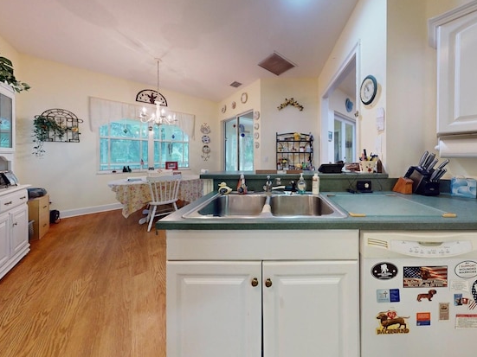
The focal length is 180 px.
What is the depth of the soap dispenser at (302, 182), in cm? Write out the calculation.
Opposite edges: (301, 172), (301, 193)
Actual size across the line of sight ≈ 15.8 cm
Size in pixels = 193 - 172 = 21 px
Distance from the camera = focal length × actual size / size in pixels = 180 × 15.8 / 21 = 135.4 cm
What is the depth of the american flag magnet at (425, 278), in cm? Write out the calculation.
Opposite edges: (403, 277), (447, 277)
Actual size across the line of sight ≈ 19.7 cm
Size in pixels = 447 - 403 = 44 px
Distance from the camera = focal length × actual size / size in pixels = 180 × 19.7 / 44 = 80.6 cm
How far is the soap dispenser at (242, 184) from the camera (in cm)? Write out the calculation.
Opposite edges: (242, 173), (243, 194)
Actual size across the line of sight ≈ 16.0 cm
Size in pixels = √((243 - 242)² + (194 - 173)²) = 21 px
Distance from the camera = focal length × actual size / size in pixels = 180 × 16.0 / 21 = 137.1 cm
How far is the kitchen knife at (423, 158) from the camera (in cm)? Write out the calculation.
Opposite edges: (427, 150), (420, 167)
Actual size across the line of sight ≈ 13.3 cm
Size in pixels = √((427 - 420)² + (167 - 150)²) = 18 px
Distance from the camera = focal length × actual size / size in pixels = 180 × 13.3 / 18 = 133.0 cm
